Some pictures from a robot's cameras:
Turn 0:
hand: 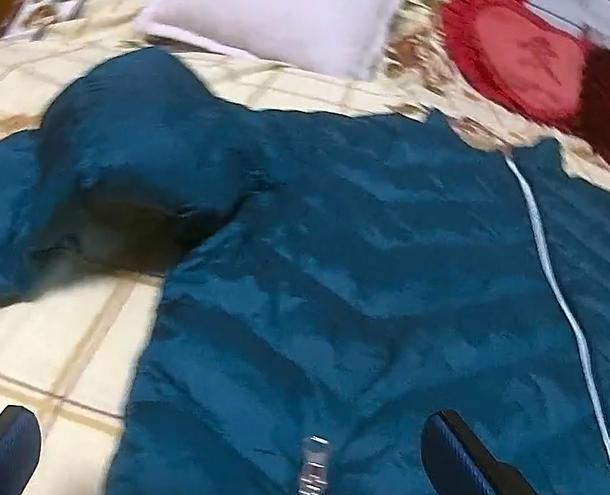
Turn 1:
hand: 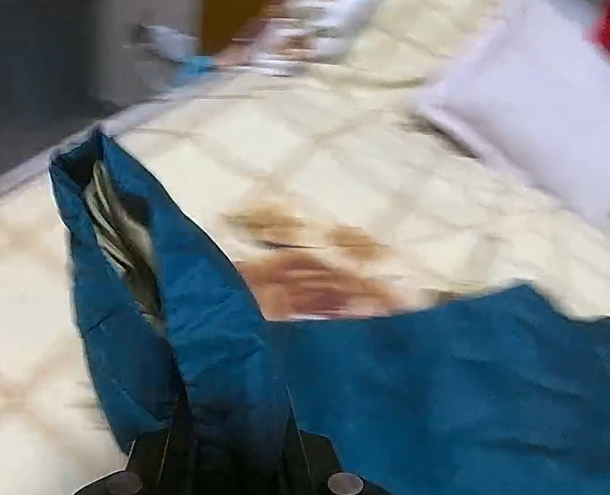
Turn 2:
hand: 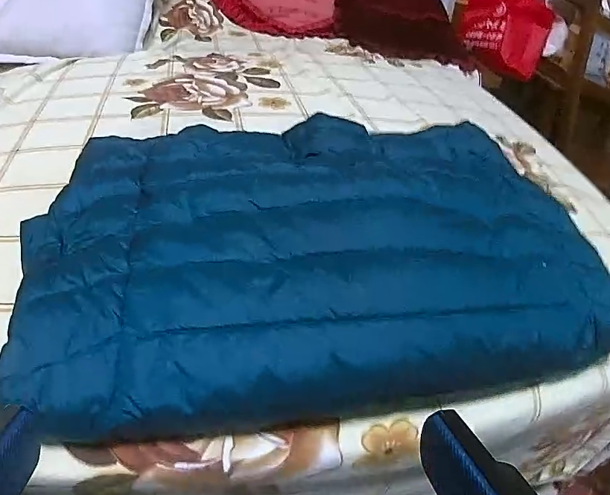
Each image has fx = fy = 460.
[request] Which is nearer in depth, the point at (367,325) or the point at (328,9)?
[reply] The point at (367,325)
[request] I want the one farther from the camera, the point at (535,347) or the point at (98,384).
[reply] The point at (535,347)
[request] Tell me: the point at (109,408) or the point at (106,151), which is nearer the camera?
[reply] The point at (109,408)
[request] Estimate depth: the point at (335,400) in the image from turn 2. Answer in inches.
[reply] Roughly 9.5 inches
